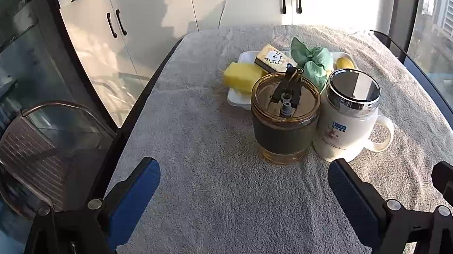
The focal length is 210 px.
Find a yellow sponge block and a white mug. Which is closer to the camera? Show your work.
Yellow sponge block: pixel (241, 76), depth ≈ 38.5 cm
White mug: pixel (350, 95), depth ≈ 22.4 cm
Comparison: 22.4 < 38.5
Closer to the camera: white mug
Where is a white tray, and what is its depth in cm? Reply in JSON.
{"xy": [236, 98], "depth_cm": 38.7}
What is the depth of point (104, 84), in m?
1.031
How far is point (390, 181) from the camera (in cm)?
24.0
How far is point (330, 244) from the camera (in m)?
0.196
